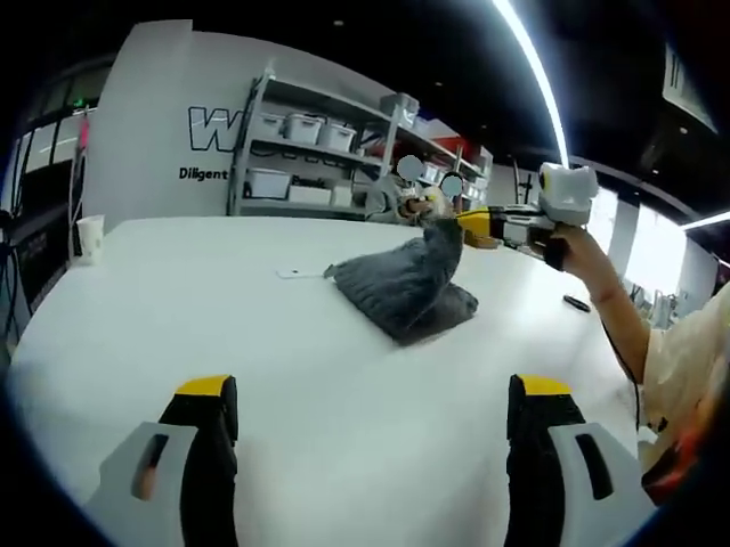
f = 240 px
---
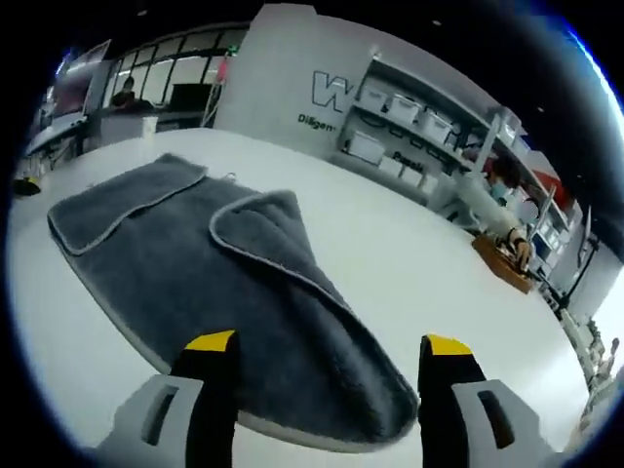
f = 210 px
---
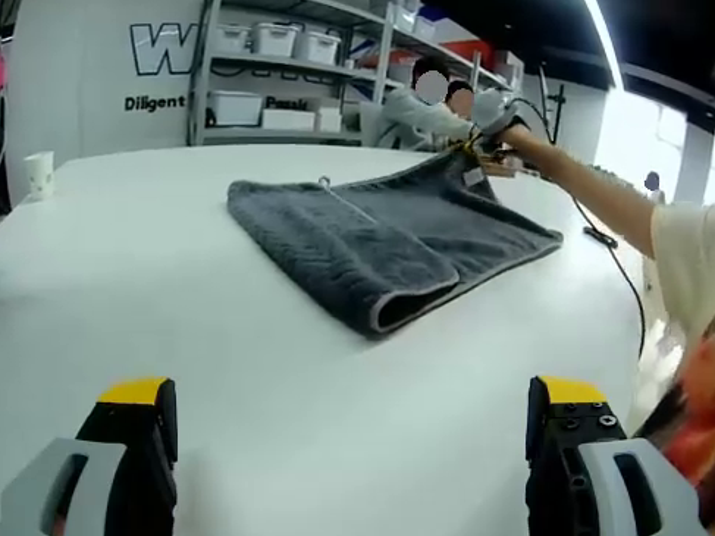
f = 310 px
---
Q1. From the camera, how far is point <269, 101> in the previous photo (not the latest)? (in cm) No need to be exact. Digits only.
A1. 212

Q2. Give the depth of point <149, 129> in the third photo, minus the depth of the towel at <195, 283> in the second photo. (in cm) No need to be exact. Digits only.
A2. 176

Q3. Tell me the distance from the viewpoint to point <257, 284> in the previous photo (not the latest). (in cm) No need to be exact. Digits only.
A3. 20

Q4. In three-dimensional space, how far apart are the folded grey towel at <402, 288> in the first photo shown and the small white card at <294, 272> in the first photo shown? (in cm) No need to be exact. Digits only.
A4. 20

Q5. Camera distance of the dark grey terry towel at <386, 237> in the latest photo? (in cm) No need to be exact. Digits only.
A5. 37

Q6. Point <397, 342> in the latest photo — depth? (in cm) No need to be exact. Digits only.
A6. 23

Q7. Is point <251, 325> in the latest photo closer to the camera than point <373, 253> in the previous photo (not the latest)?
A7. yes

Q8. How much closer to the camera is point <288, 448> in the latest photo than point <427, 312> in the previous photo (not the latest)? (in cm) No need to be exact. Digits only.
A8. 13

